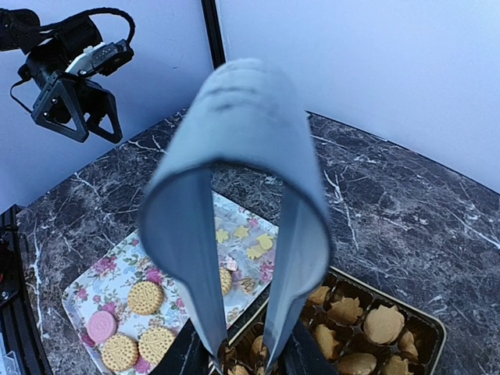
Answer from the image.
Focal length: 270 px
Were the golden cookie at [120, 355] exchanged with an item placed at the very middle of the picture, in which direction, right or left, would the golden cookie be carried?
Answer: right
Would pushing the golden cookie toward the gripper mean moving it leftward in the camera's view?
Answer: no
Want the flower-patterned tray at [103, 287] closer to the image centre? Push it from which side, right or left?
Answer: left
